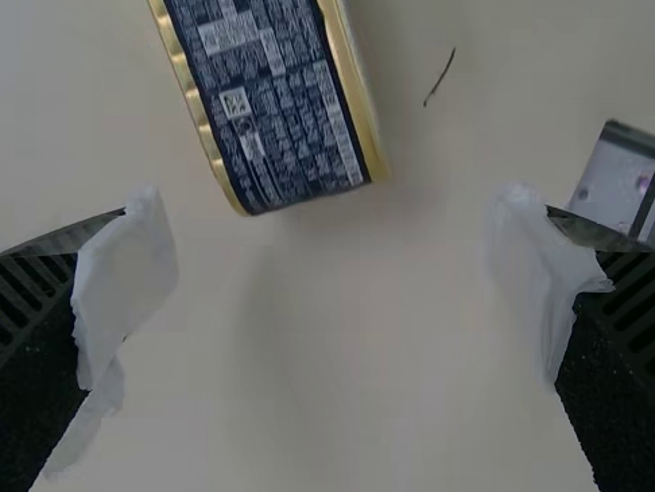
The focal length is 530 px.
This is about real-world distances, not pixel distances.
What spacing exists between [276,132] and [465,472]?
0.186 m

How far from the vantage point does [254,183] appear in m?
0.154

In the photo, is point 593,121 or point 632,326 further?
point 593,121

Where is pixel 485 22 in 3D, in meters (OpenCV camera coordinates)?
(0.056, -0.080, 0.182)

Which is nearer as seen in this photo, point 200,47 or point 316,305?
point 200,47

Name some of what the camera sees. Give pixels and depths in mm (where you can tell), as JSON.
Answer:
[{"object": "scanner window", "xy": [623, 183]}, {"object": "can", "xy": [258, 50], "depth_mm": 139}]

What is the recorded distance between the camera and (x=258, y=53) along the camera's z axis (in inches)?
5.47

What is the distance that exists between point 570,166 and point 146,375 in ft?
0.627

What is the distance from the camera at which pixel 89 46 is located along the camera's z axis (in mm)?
183

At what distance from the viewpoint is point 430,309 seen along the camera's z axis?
0.716ft

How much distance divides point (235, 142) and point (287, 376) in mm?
115

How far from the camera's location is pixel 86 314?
0.092 metres

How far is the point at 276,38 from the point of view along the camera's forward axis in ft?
0.451

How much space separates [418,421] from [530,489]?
0.230 feet

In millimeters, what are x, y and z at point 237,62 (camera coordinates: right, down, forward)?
(-24, -49, 140)

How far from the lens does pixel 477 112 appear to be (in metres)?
0.192

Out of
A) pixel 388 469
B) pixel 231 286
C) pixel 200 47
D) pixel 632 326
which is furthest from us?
pixel 388 469

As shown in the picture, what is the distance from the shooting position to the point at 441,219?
206 millimetres
